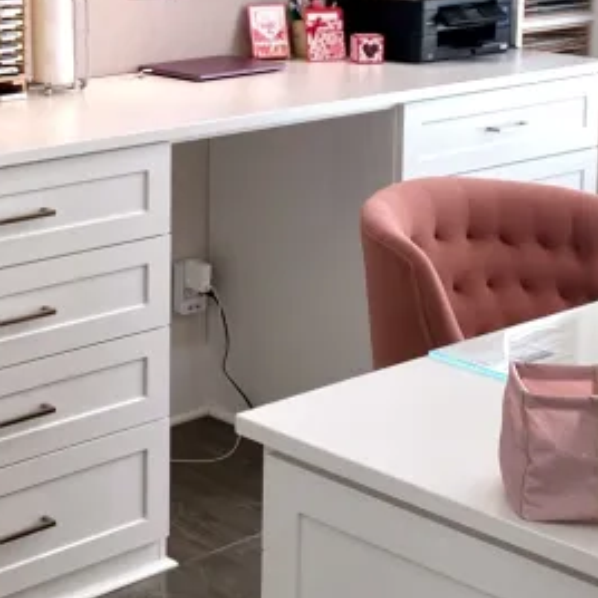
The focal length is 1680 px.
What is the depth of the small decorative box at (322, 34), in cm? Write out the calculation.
Opposite edges: (324, 6), (324, 63)
Actual size ≈ 14.3 cm
Size in the image = 63 − 6 = 57 px
Depth = focal length × actual size ÷ size in the image = 1680 × 14.3 ÷ 57 = 421.5 cm
